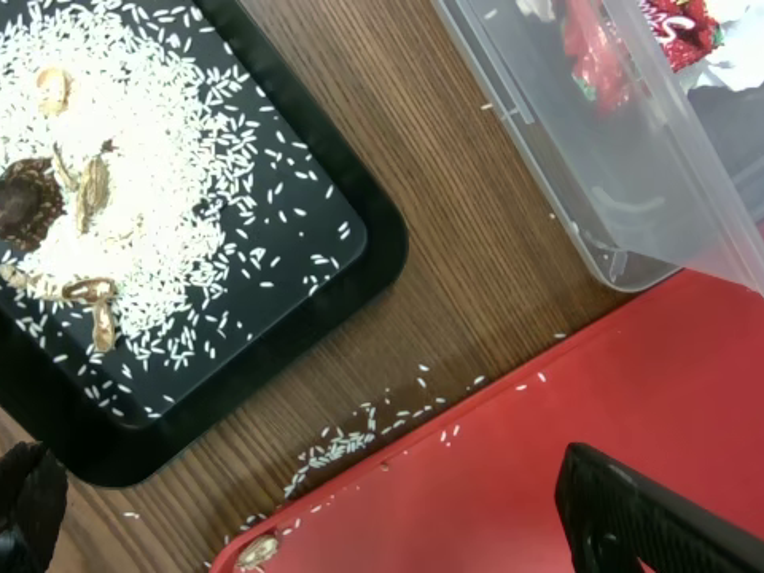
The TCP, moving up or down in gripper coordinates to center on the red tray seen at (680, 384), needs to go 108 mm down.
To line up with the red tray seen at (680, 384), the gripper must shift right.
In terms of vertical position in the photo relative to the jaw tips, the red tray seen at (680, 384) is further up.
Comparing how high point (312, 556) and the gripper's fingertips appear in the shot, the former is lower.
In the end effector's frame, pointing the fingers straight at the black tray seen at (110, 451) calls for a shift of 99 mm left and 113 mm down.
